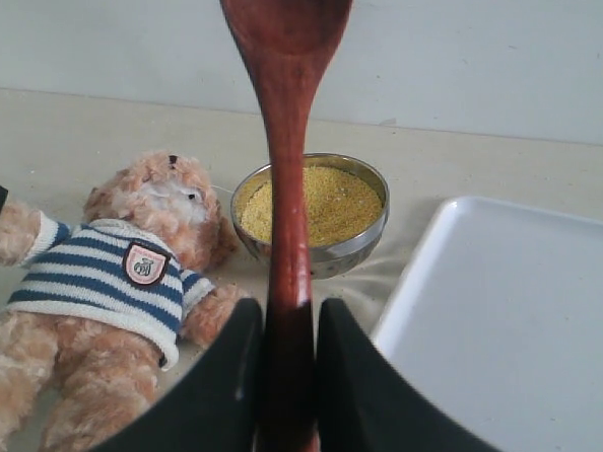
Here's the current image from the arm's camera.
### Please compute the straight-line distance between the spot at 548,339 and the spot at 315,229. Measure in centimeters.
Roughly 20 cm in a straight line.

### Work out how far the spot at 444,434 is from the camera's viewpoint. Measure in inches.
Close to 3 in.

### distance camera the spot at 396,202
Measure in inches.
Somewhere near 20 in.

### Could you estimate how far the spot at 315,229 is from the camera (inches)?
It's roughly 18 in from the lens.

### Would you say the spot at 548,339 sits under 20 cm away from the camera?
no

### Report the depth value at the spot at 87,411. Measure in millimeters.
Depth: 257 mm.

